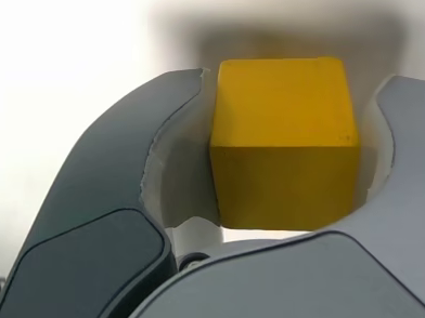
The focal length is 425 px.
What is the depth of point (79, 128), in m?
0.19
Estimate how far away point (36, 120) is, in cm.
19.5
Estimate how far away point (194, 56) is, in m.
0.16
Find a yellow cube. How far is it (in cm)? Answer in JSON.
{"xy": [287, 143], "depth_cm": 10.8}
